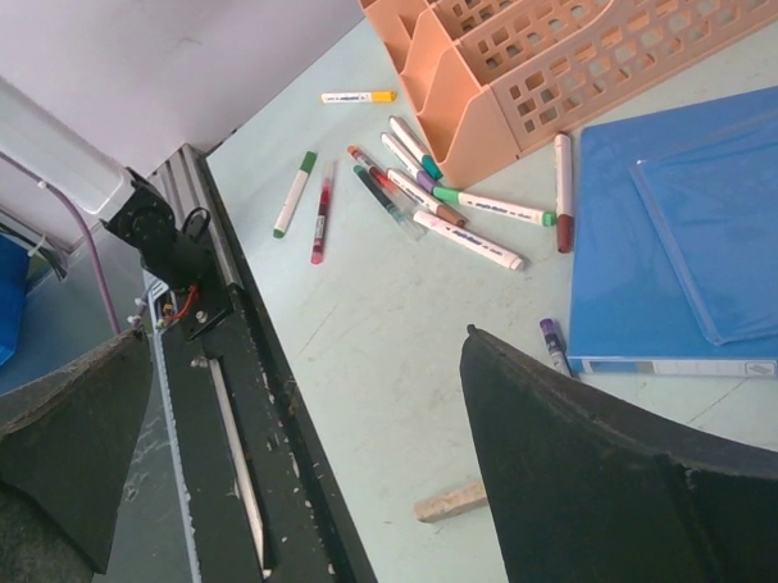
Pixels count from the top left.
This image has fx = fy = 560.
gripper tip distance to the stiff blue plastic folder at (746, 195) - 0.367 metres.
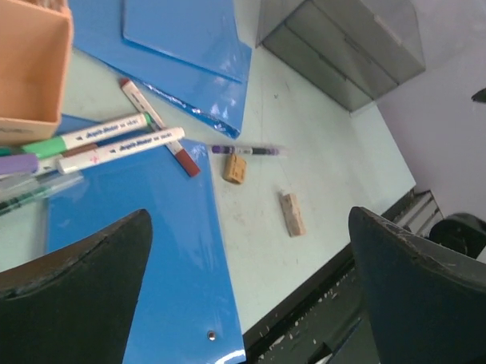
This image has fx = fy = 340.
gripper tip distance to the blue folder at (185, 304) - 0.185 metres.
